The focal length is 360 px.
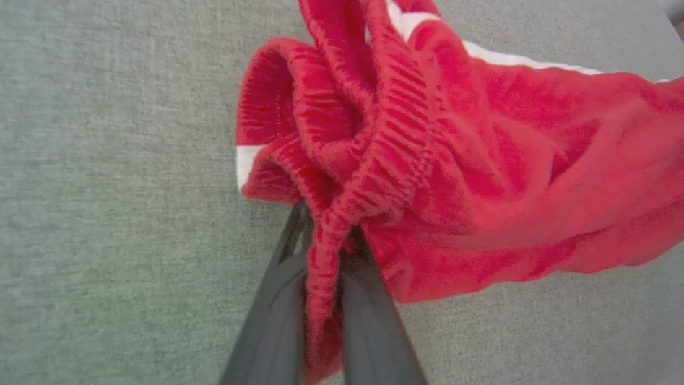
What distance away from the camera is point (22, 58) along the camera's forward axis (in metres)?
0.099

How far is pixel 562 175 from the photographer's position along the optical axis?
0.434ft

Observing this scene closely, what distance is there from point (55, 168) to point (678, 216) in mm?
281

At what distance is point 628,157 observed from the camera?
6.20 inches

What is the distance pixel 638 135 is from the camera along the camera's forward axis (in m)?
0.164

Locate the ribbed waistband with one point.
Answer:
[395, 123]

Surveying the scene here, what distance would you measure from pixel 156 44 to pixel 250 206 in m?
0.064

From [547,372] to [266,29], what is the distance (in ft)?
0.657

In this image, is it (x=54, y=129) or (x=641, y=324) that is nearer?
(x=54, y=129)

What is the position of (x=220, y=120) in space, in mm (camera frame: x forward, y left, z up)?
(120, 42, 25)

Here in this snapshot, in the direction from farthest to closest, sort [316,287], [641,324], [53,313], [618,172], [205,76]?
[641,324] > [618,172] > [205,76] > [53,313] > [316,287]

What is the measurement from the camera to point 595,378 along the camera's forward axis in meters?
0.192

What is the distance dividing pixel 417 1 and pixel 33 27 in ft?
0.398

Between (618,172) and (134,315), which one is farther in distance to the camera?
(618,172)

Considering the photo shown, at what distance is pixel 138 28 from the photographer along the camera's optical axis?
114mm

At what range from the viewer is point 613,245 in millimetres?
181

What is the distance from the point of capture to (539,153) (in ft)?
0.413

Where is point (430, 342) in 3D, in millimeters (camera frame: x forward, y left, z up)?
(148, -35, -59)
